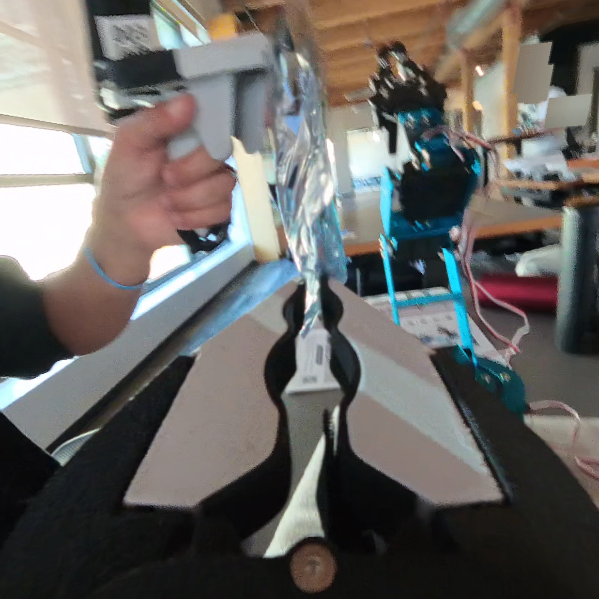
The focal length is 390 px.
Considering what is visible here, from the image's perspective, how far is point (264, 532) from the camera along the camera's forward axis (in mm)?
301

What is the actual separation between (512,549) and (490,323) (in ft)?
2.002

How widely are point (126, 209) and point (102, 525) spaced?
0.289 metres

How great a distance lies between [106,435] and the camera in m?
0.075

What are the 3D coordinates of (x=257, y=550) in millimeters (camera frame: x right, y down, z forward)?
(-31, 193, 289)

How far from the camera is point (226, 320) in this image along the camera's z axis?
315.5 cm

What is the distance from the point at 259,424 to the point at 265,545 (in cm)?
27.2

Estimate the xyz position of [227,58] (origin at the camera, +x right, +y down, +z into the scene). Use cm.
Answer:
(-3.7, -12.4, 21.1)

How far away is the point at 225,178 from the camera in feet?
0.954

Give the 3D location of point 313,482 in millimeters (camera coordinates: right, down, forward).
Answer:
(13, 164, 339)

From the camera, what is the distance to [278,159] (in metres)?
0.145

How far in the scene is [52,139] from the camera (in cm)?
241.0

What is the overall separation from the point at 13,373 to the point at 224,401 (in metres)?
0.400

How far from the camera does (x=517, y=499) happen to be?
60mm

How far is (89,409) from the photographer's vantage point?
2032 mm

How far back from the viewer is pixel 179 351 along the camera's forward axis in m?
2.701
